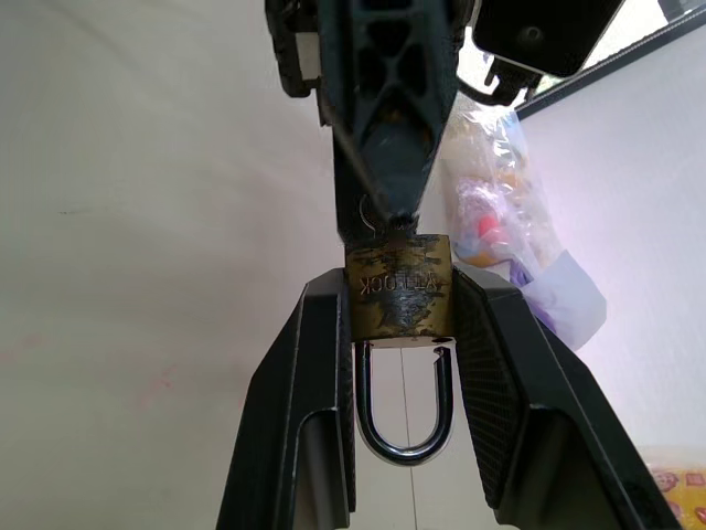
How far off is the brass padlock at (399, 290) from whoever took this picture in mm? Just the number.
88
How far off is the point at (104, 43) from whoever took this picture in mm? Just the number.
234
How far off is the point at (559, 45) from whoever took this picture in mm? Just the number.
134
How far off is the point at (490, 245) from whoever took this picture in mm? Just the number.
447
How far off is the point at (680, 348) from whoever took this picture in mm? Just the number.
600
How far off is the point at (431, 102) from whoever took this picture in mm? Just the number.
80
